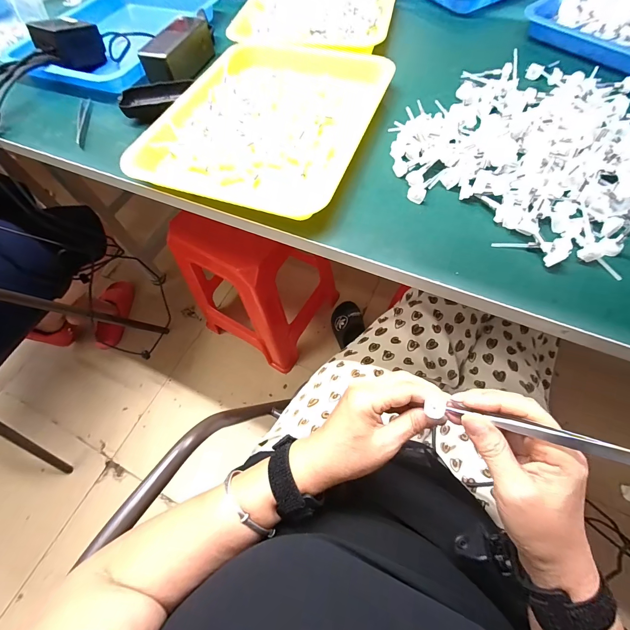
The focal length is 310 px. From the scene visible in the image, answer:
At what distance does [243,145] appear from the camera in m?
0.396

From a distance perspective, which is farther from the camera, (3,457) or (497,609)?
(3,457)

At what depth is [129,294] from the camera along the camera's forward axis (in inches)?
48.41

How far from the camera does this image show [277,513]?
27.2 centimetres

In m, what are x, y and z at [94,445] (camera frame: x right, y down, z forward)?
(-0.689, 0.406, 0.980)

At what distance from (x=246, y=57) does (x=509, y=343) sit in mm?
601

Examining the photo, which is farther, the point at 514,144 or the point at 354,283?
the point at 354,283

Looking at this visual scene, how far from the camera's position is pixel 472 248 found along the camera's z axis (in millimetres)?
325

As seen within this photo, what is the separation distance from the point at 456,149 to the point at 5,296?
88.7 cm

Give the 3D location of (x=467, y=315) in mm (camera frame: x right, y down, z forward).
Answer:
(236, 0, 487)

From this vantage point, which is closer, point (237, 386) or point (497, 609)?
point (497, 609)

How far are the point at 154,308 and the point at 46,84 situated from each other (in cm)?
80.7

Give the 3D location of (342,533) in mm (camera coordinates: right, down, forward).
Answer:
(25, 198, 286)

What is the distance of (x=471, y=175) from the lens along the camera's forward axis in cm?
35.0

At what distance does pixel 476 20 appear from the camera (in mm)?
548

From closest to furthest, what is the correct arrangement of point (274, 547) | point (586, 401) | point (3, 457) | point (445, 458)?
point (274, 547)
point (445, 458)
point (586, 401)
point (3, 457)

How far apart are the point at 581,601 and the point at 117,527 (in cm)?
39.2

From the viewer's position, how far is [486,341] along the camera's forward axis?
50.0cm

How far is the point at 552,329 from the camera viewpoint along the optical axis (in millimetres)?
292

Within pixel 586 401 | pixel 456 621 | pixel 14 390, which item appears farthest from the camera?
pixel 14 390

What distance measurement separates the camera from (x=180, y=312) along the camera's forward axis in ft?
3.838

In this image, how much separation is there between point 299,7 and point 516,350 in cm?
66.6

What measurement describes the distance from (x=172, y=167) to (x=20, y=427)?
1.125m
